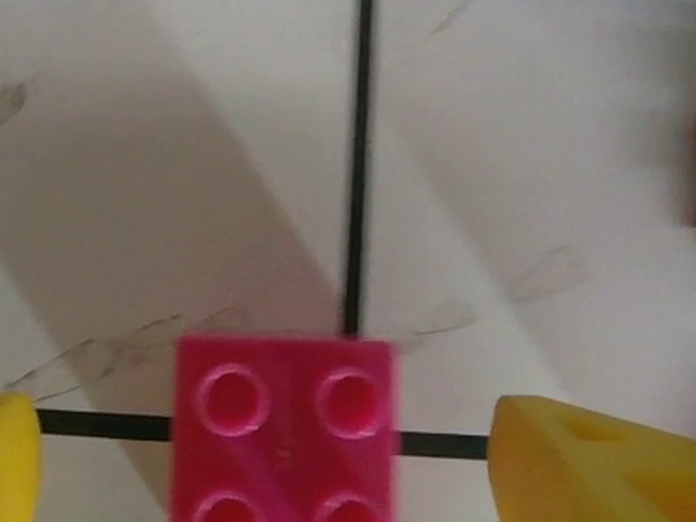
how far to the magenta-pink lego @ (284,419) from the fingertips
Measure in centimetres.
Roughly 0.4 centimetres.

